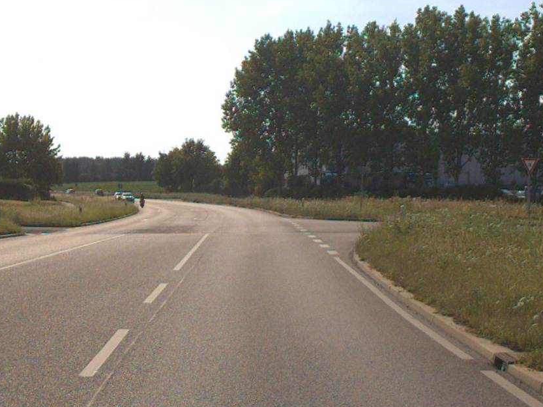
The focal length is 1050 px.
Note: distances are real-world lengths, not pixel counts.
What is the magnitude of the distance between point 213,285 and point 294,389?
9137 mm

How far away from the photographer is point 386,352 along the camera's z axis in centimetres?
1048

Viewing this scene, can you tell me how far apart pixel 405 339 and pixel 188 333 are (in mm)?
2375

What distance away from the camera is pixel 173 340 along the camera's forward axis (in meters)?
11.0

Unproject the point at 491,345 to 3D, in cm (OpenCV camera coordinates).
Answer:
(215, 132, 1042)

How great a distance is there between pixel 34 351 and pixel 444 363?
3.89 m

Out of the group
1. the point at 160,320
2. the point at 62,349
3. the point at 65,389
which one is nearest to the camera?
the point at 65,389

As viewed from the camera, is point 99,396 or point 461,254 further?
point 461,254

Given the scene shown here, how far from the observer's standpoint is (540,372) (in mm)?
8981

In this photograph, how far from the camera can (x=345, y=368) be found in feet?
31.0

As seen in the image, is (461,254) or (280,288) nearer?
(280,288)

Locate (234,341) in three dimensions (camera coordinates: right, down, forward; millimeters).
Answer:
(-396, 1394, 11148)

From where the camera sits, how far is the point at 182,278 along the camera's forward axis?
1893cm

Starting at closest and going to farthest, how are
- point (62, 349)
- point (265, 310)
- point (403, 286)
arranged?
point (62, 349) → point (265, 310) → point (403, 286)

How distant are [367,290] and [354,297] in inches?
52.9

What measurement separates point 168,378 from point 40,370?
1.12m

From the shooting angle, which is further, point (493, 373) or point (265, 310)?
point (265, 310)

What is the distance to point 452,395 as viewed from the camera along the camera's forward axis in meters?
8.27

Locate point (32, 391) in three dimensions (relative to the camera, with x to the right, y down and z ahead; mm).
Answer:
(-1843, 1385, 8076)

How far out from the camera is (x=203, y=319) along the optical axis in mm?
12906

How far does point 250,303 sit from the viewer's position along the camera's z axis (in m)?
15.1

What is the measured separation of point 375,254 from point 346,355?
1222 cm

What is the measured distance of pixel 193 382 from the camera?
858 cm
